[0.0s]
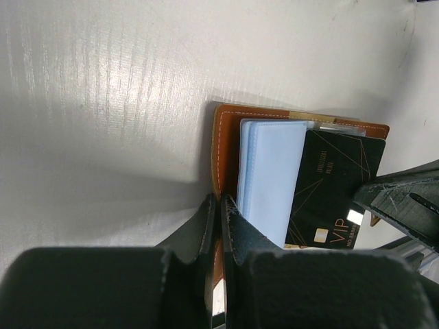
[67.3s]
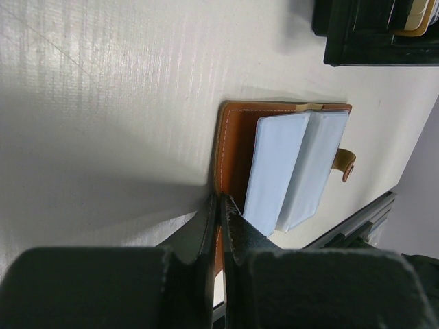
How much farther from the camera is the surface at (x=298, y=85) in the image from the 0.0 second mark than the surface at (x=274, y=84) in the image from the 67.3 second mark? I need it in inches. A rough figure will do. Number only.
1
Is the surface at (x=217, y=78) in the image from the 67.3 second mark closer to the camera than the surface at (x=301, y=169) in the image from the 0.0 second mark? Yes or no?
Yes
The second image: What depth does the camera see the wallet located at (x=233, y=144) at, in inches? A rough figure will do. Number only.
5
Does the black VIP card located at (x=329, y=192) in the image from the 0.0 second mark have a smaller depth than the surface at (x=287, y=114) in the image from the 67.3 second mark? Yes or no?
No
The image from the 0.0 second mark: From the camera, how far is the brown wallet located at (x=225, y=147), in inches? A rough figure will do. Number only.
6
